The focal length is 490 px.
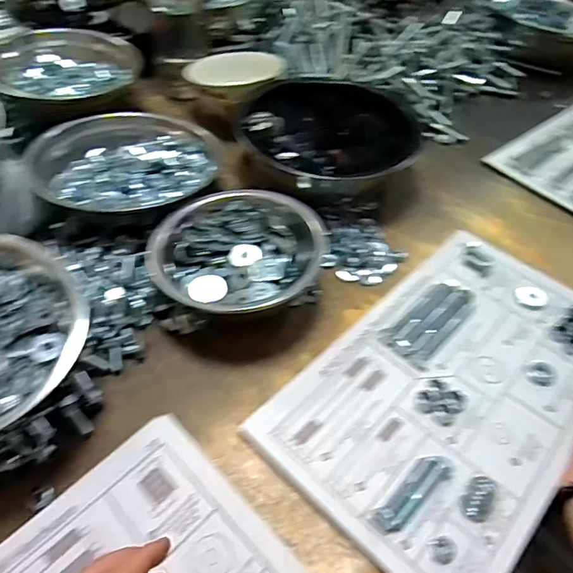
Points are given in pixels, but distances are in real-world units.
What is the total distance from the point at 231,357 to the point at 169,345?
6.5 centimetres

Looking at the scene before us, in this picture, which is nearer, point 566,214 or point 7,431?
point 7,431

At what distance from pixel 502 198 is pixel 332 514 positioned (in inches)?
19.85

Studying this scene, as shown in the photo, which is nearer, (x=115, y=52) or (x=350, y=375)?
(x=350, y=375)

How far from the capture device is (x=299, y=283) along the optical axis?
19.20 inches

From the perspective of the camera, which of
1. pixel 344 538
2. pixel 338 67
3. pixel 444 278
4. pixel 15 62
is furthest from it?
pixel 338 67

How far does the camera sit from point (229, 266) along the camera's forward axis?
522 mm

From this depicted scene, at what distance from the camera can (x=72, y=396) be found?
17.34 inches

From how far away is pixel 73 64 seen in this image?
0.784 meters

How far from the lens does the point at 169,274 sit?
1.616ft

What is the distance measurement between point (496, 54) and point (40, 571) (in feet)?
3.344

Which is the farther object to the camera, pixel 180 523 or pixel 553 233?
pixel 553 233

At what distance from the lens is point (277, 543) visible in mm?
367

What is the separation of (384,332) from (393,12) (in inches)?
24.01

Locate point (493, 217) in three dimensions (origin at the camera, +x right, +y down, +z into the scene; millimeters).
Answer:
(282, -94, 663)

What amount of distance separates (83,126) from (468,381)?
0.533 meters

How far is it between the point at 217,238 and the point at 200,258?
0.031 m

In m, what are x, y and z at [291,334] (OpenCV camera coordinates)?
(0.005, 0.049, 0.504)

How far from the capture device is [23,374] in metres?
0.398

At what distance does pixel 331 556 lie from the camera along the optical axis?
1.222 feet

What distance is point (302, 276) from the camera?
0.491 metres

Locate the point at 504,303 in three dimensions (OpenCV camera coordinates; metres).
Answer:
(0.246, 0.019, 0.550)

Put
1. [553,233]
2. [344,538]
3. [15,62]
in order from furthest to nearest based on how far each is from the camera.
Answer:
[15,62] → [553,233] → [344,538]
